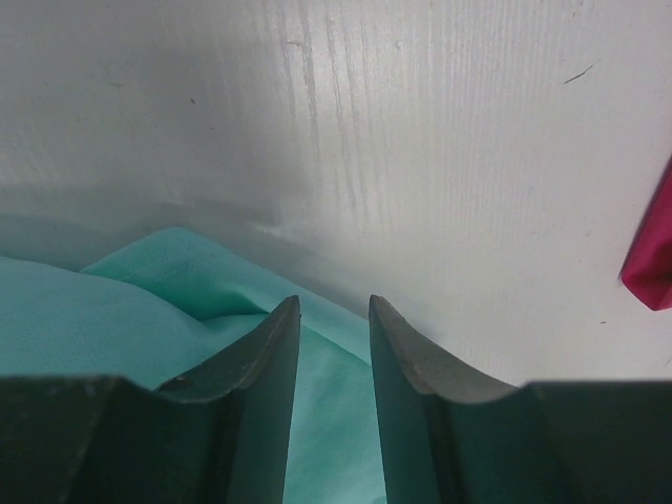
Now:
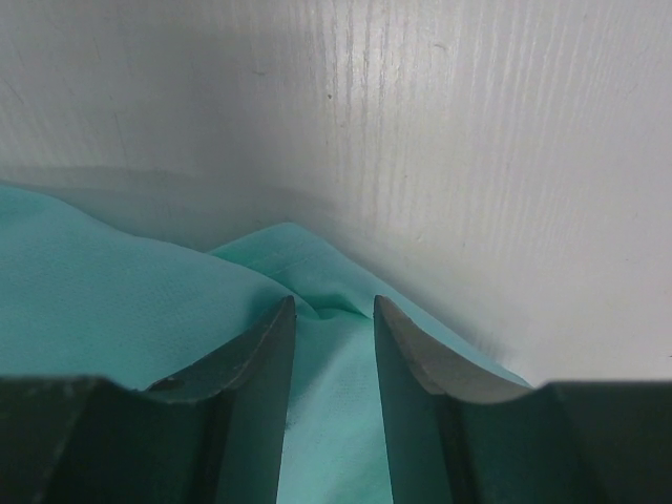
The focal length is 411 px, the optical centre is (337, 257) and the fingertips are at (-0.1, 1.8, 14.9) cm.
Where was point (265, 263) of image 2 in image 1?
[146, 272]
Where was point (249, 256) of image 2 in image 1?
[128, 267]
